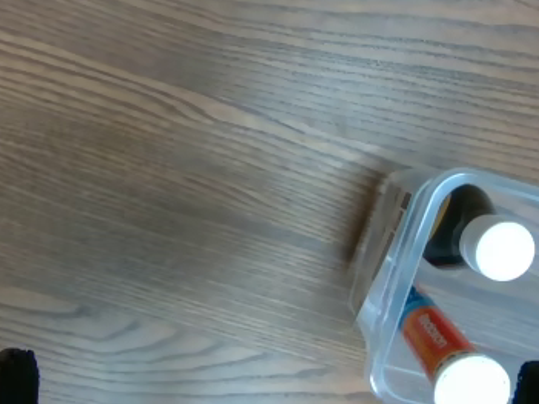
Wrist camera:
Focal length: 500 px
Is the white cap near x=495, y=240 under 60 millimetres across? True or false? True.
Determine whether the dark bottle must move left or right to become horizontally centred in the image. left
